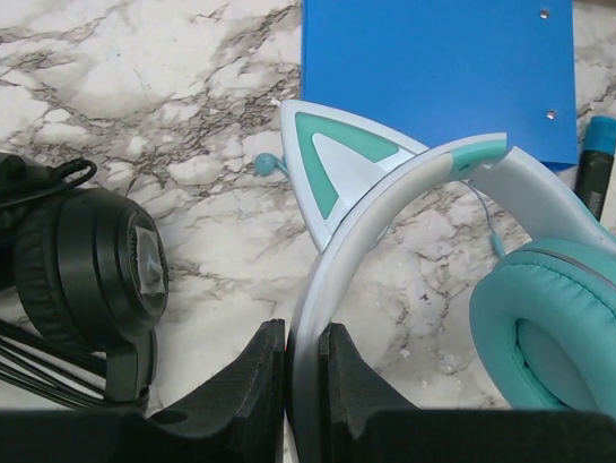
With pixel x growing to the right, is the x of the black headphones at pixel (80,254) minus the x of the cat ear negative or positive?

Negative

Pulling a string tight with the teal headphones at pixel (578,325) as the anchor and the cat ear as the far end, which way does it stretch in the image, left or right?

Left

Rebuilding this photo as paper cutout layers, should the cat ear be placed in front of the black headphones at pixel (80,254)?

Yes

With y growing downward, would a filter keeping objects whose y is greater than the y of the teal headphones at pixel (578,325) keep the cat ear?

No

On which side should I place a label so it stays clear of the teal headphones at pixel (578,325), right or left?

Left

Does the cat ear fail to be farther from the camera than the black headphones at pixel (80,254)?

Yes

